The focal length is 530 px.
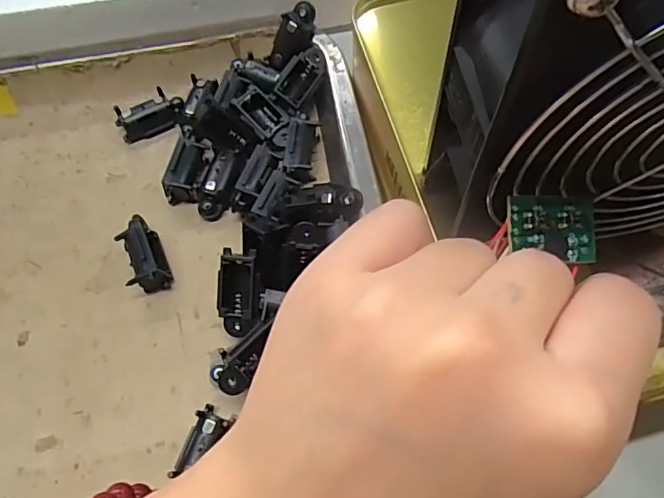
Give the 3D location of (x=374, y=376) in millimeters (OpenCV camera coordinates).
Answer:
(8, 24, 98)

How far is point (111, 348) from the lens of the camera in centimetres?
23.2

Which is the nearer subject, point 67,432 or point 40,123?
point 67,432

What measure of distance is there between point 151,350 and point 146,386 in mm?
15

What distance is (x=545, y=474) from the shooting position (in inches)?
3.48

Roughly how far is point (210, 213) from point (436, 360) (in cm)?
18.3

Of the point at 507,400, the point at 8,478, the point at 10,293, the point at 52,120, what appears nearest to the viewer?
the point at 507,400

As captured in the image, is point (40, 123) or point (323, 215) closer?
point (323, 215)

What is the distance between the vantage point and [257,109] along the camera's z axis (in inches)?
10.43

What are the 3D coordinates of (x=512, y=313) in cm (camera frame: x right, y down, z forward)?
(3.5, 1.3, 10.2)

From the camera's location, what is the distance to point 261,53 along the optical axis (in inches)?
10.97

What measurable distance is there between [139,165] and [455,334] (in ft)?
0.730

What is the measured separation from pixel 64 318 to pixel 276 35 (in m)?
0.175

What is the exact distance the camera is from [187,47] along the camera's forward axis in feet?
0.921

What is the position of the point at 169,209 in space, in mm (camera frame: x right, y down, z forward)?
(-80, -20, 260)

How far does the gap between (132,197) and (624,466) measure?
0.822ft

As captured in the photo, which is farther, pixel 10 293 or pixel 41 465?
pixel 10 293

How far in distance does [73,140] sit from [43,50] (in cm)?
5.0

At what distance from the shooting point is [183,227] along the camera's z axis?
0.255 metres

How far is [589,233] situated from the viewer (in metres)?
0.150

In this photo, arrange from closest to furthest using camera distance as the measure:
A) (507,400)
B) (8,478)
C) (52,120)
(507,400) < (8,478) < (52,120)

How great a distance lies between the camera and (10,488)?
8.32 inches

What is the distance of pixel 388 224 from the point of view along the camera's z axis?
129 millimetres
